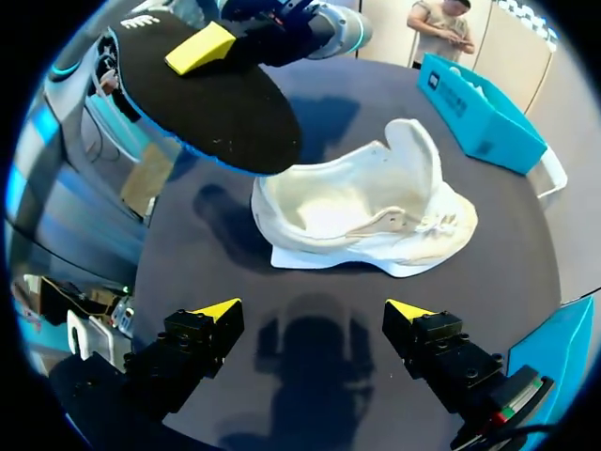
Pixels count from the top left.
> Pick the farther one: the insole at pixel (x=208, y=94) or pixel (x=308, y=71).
Pixel (x=308, y=71).
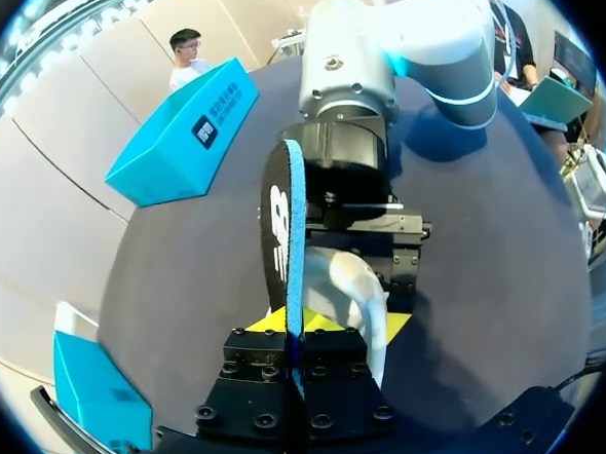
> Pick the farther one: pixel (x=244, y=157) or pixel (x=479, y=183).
Pixel (x=244, y=157).
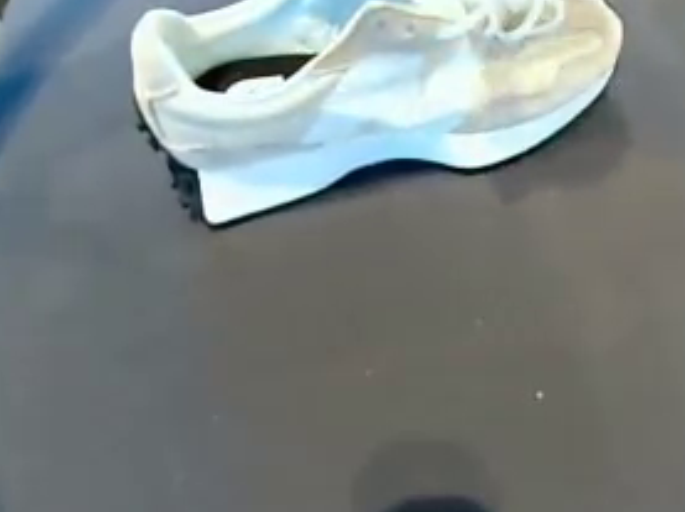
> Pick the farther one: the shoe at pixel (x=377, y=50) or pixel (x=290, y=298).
Pixel (x=290, y=298).
